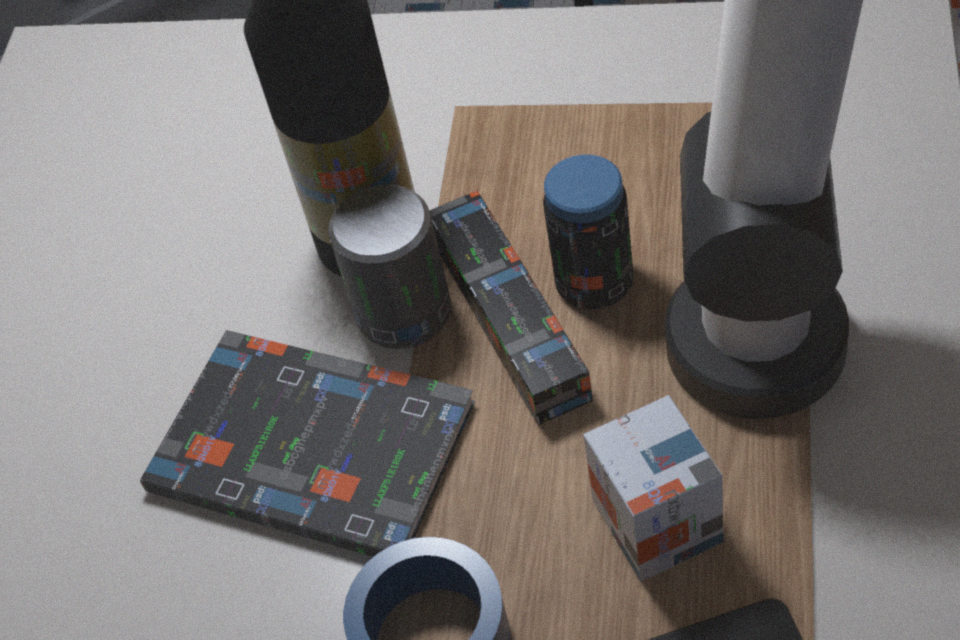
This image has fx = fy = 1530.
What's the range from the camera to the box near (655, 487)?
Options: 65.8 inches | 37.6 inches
37.6 inches
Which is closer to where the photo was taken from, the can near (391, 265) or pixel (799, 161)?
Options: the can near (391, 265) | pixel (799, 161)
pixel (799, 161)
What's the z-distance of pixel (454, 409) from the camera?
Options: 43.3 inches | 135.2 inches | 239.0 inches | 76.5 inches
43.3 inches
